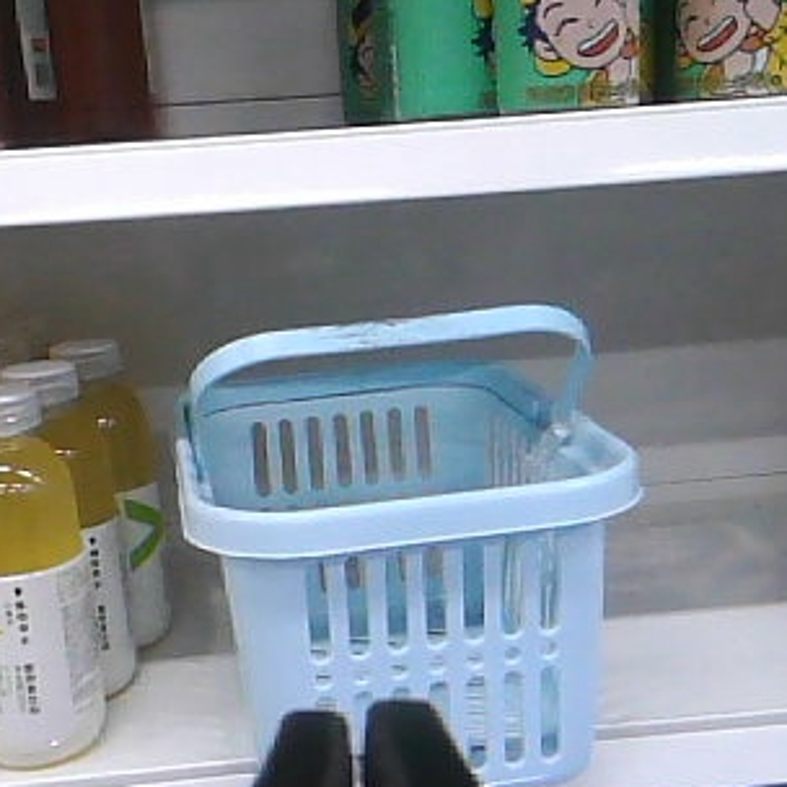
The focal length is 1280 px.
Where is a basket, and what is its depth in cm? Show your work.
Pixel: (399, 513)
Endpoints: (225, 578), (601, 537)
Span in pixels = √((601 − 225)² + (578 − 537)²) = 378 px
True span ≈ 15.9 cm
Depth = focal length × true span / span in pixels = 1280 × 15.9 / 378 = 53.8 cm
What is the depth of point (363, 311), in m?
0.911
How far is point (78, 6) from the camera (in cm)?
76.3
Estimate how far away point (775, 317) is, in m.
0.931
